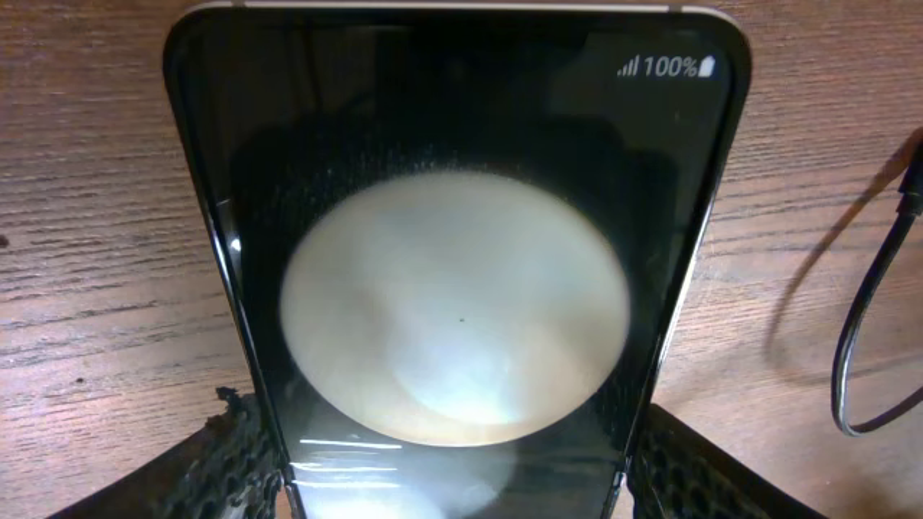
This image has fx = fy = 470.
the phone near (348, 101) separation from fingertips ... 7 cm
